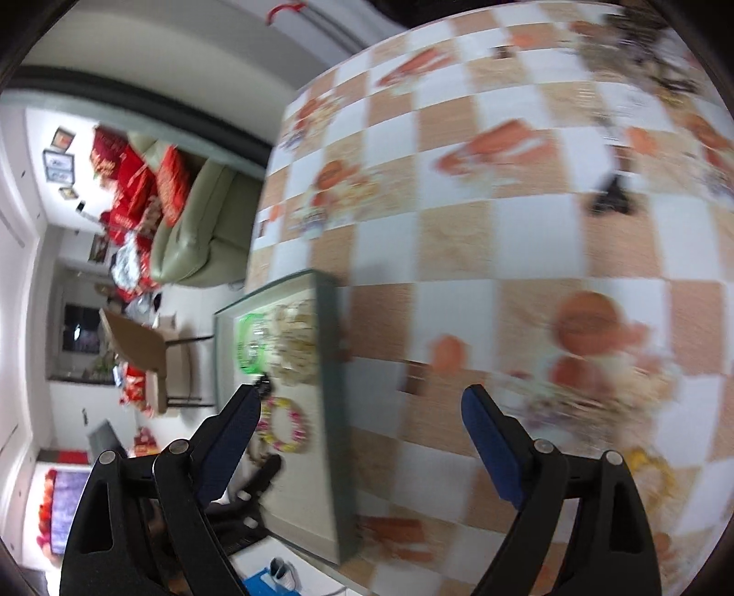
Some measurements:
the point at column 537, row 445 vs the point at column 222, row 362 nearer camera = the point at column 537, row 445
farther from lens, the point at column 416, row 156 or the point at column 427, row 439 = the point at column 416, row 156
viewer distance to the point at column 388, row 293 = 23.6 centimeters
